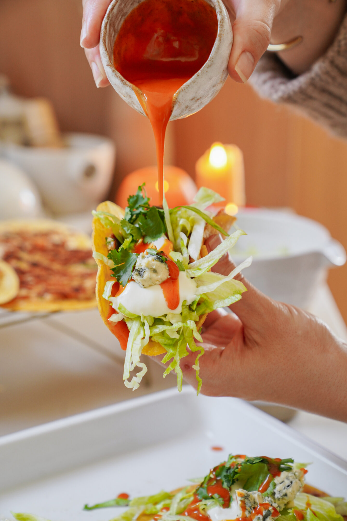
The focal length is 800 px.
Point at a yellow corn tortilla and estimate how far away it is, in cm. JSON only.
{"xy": [108, 272], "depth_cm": 49.0}
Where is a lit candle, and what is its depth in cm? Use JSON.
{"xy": [171, 186], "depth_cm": 97.0}
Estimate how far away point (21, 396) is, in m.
0.661
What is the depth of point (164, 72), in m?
0.488
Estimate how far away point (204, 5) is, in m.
0.464
